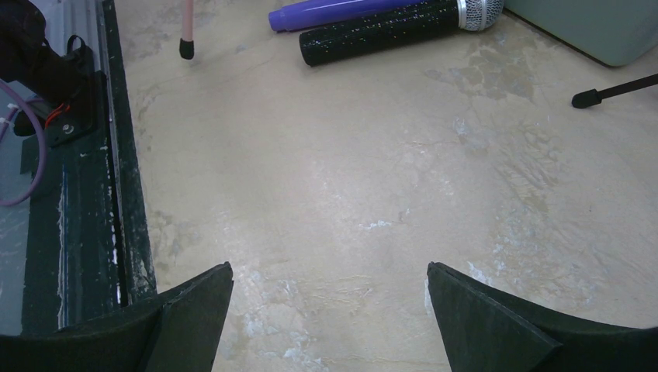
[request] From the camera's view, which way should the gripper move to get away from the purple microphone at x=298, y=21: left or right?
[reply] right
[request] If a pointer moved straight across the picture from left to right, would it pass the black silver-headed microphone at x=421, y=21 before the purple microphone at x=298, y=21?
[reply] no
